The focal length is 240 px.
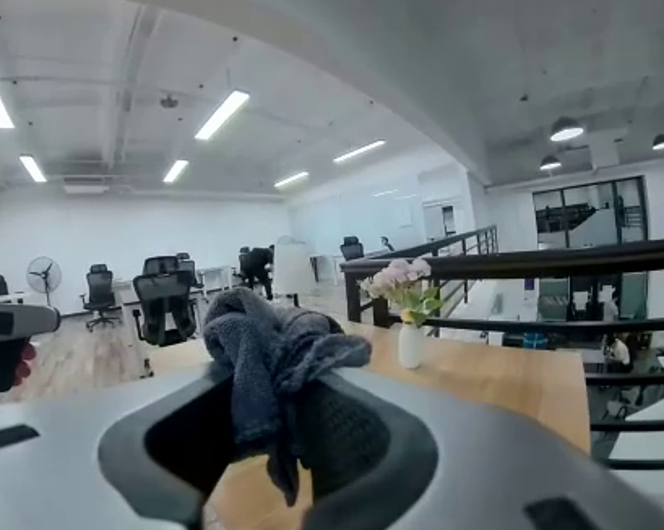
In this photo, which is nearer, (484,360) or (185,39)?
(484,360)

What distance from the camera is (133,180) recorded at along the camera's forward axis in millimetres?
3952

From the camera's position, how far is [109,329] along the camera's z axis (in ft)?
9.45

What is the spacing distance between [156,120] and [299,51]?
11.437ft

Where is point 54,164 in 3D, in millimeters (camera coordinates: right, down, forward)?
(-5268, -1865, 2599)

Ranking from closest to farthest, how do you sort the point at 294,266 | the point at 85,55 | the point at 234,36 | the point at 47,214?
1. the point at 294,266
2. the point at 85,55
3. the point at 234,36
4. the point at 47,214

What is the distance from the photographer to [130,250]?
4102 millimetres

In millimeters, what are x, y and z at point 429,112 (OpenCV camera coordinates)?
(963, -1374, 2029)

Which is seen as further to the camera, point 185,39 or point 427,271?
point 185,39

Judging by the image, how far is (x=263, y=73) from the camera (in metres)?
2.69

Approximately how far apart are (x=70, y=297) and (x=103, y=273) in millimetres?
1283

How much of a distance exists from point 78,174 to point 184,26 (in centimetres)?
385.6

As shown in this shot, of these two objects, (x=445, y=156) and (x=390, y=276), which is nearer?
(x=390, y=276)

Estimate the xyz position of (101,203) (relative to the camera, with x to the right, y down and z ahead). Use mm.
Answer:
(-4779, -1221, 3618)

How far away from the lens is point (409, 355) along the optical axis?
25.70 inches

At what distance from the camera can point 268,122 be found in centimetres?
398.4

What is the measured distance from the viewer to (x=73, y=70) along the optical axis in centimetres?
117.9

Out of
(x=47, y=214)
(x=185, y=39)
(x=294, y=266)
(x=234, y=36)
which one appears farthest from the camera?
(x=47, y=214)

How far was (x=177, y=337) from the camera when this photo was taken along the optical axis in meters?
1.84

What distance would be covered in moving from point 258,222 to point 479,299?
17.041 ft

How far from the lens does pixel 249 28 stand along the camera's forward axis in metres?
0.75

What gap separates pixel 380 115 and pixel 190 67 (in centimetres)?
375.0

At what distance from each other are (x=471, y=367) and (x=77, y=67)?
12.335ft
